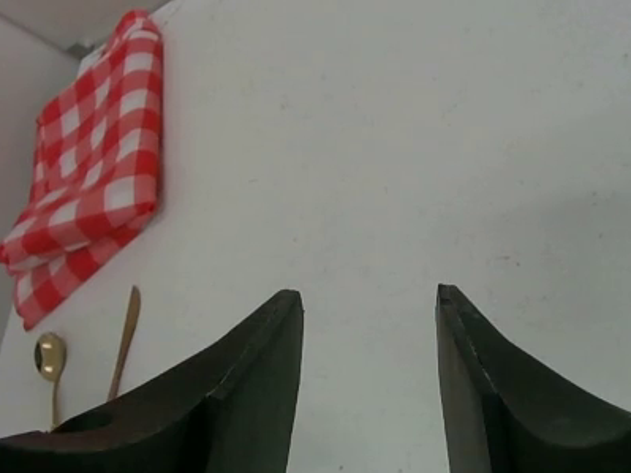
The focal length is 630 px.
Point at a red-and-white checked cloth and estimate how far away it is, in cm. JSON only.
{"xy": [94, 195], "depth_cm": 57.5}
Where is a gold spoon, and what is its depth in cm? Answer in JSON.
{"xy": [51, 350], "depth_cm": 58.7}
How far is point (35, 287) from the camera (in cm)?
63.4
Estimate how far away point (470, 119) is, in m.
0.383
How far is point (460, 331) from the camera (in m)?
0.111
